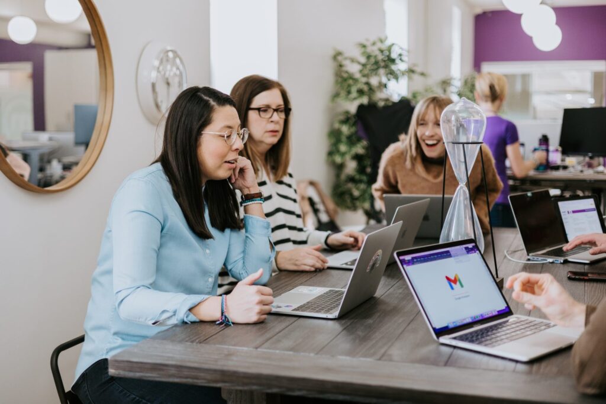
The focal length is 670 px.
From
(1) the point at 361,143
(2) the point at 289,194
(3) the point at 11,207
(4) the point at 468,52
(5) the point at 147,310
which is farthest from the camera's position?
(4) the point at 468,52

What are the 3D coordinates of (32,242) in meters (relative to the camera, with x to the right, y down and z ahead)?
(-0.98, 0.15, 2.44)

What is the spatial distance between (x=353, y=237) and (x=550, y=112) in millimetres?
9834

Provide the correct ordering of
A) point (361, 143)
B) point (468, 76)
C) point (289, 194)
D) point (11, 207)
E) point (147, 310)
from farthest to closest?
point (468, 76) > point (361, 143) > point (289, 194) > point (11, 207) > point (147, 310)

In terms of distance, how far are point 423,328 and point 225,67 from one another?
10.0ft

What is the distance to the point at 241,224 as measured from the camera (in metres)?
2.09

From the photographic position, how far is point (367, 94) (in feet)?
17.8

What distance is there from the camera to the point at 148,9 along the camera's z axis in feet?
10.1

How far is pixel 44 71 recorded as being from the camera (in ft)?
8.23

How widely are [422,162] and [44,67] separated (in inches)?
69.5

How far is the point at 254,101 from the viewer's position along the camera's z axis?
2580mm

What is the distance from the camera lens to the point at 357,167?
5570 millimetres

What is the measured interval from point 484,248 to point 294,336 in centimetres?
142

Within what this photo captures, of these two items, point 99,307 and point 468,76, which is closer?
point 99,307

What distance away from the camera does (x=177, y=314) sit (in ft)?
5.20

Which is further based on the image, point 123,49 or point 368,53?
point 368,53

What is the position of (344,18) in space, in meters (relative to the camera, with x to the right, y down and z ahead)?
(0.36, -1.57, 5.75)

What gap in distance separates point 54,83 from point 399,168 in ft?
5.40

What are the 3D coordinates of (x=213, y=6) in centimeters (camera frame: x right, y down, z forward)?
(-57, -124, 429)

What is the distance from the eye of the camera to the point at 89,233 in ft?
9.07

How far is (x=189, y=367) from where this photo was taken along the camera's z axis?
1338mm

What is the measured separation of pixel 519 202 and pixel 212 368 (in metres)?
1.55

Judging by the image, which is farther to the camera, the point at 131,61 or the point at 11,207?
the point at 131,61
